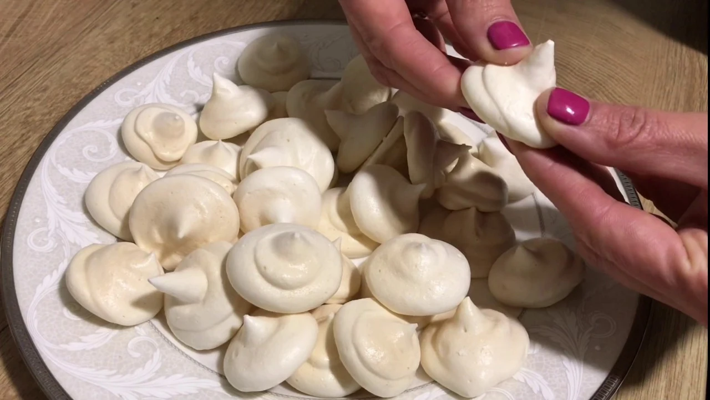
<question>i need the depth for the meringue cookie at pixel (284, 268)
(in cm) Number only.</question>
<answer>30.3</answer>
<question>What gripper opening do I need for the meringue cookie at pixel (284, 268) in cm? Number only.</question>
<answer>3.9</answer>
